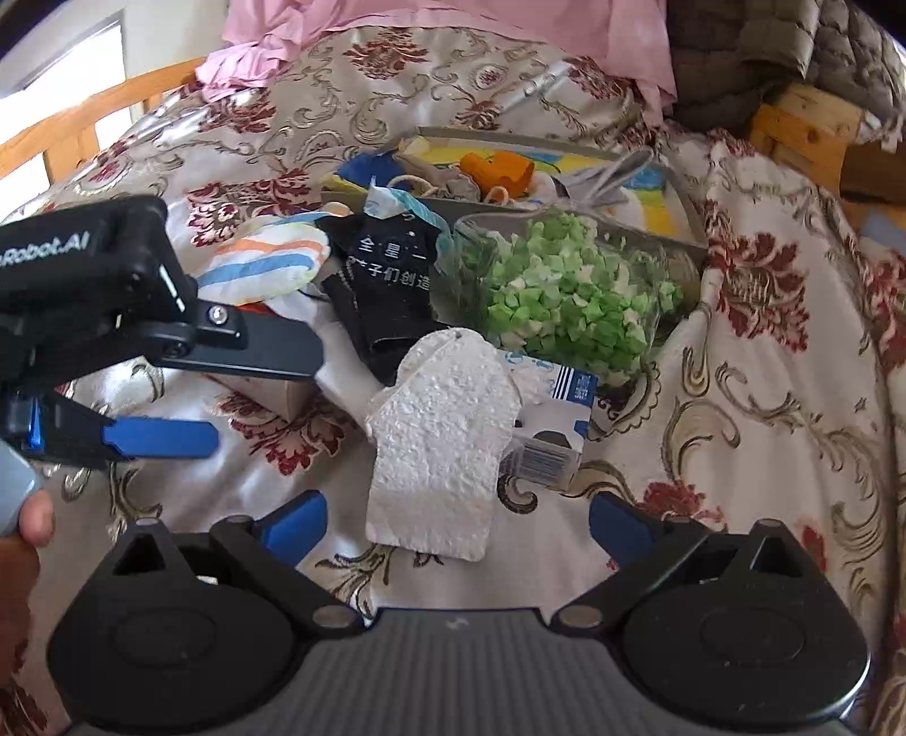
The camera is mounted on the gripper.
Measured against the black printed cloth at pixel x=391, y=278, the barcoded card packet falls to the right in the image.
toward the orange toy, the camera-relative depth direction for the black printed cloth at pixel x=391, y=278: farther
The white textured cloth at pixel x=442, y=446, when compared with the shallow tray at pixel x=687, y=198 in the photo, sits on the left.
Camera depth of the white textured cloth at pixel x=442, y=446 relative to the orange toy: closer.
